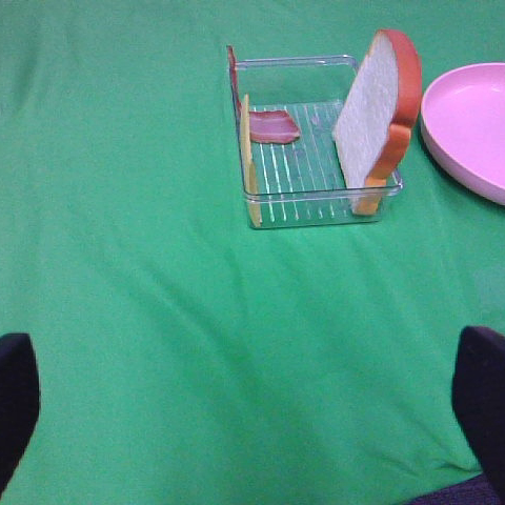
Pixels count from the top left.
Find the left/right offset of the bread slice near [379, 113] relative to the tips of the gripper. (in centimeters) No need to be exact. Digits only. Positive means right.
11
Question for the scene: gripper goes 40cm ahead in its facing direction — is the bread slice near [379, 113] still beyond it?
No.
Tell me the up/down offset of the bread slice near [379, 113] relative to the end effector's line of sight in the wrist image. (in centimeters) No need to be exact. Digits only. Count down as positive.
-1
